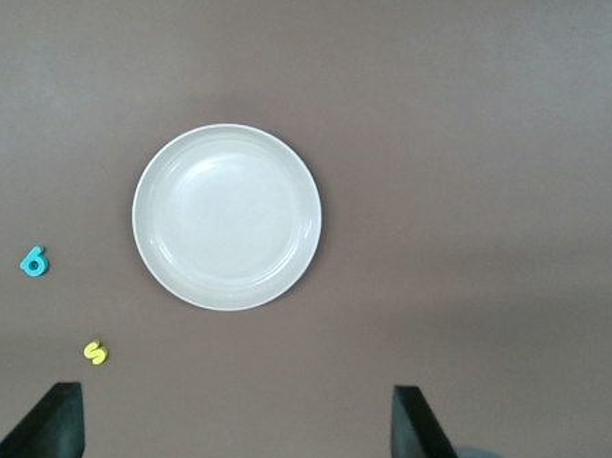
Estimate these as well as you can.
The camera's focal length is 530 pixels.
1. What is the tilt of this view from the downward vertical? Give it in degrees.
9 deg
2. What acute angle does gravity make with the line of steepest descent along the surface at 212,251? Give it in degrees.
90 deg
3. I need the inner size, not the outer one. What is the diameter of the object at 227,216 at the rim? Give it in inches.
7.4 in
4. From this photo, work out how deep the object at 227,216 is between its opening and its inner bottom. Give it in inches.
0.7 in
